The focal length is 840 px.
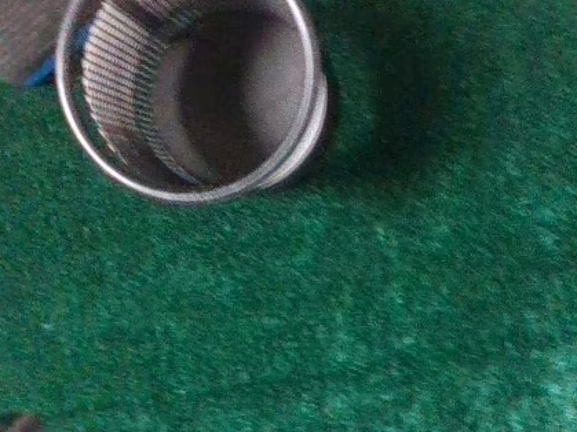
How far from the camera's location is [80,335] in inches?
15.44

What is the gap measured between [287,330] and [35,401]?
0.12m

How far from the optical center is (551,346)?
1.206 feet

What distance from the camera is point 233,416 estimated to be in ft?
1.26

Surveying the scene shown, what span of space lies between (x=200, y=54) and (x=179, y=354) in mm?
136

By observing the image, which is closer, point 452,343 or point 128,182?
point 128,182

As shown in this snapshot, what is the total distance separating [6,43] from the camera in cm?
36.7

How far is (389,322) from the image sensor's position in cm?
37.6

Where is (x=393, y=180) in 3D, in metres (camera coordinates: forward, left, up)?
(0.376, -0.047, 0.016)

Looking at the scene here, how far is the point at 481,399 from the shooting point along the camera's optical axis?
37.1 cm

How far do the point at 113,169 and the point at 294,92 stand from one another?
0.11 metres

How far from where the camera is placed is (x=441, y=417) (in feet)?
1.22

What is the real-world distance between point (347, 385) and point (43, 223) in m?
0.16

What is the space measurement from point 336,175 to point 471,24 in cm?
8.9

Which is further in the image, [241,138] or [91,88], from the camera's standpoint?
[241,138]

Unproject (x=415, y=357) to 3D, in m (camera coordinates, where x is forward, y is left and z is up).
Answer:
(0.375, -0.057, -0.064)

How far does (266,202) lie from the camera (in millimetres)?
383

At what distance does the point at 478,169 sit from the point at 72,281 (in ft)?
0.63

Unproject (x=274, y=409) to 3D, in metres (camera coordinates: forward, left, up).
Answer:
(0.382, 0.006, -0.089)

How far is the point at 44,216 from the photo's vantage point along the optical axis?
15.50 inches
